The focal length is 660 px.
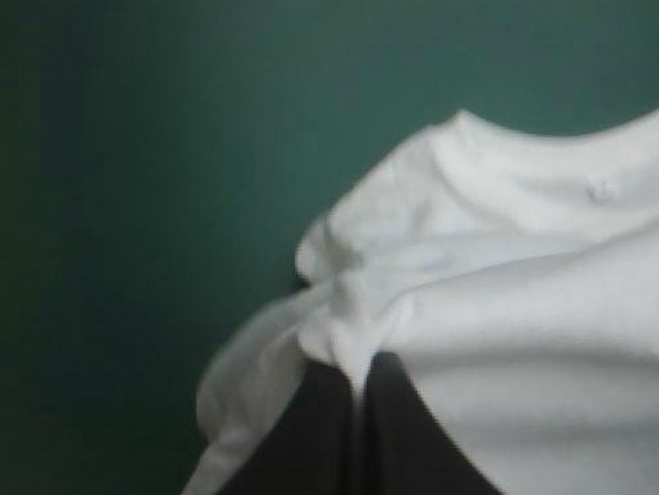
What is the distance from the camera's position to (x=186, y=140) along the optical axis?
38.3cm

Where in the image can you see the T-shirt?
(574,339)

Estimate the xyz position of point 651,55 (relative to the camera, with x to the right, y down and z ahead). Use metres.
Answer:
(0.206, -0.123, 0.414)

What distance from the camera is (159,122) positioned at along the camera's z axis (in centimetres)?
38.5

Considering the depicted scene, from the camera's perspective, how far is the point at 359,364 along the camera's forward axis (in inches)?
4.33

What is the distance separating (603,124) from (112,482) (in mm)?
340

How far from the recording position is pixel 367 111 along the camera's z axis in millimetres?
396

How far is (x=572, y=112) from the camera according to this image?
1.316ft

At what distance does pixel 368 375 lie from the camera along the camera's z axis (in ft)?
0.347

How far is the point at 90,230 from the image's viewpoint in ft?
1.200

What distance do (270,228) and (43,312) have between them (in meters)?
0.125

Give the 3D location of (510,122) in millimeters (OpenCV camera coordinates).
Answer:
(110, -76, 395)

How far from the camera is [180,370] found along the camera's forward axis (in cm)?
34.8

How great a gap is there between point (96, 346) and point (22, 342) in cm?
3.7

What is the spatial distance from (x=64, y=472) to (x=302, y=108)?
231 millimetres
